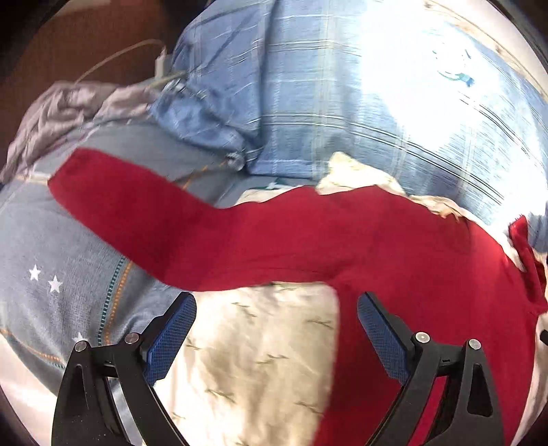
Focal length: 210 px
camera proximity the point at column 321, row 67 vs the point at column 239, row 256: The point at column 239, row 256.
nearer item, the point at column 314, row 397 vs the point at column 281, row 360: The point at column 314, row 397.
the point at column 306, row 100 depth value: 338 mm.
